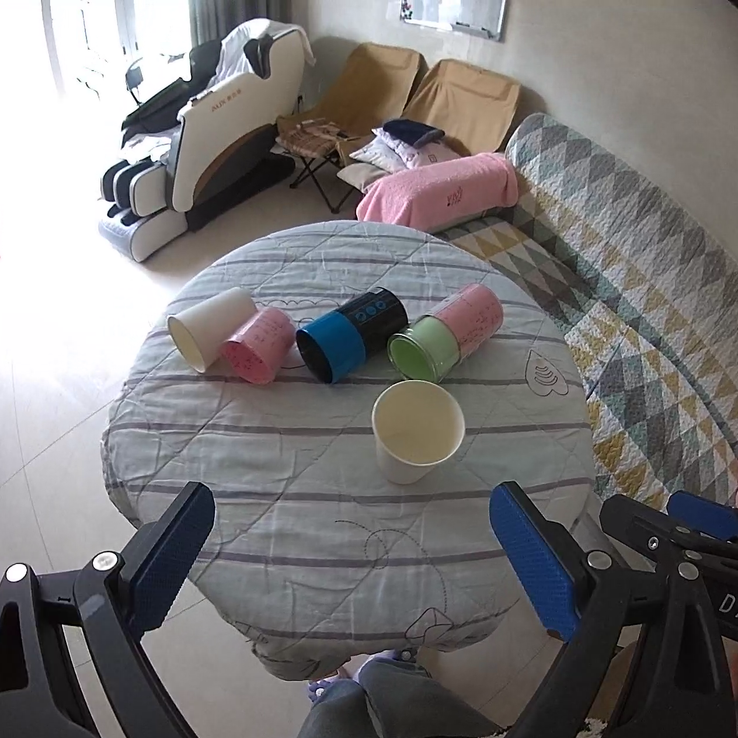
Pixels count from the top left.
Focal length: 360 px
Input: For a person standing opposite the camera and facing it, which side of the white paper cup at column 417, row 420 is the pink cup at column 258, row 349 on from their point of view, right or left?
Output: Right
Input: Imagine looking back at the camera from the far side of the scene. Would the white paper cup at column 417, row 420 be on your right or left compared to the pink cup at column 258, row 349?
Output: Left
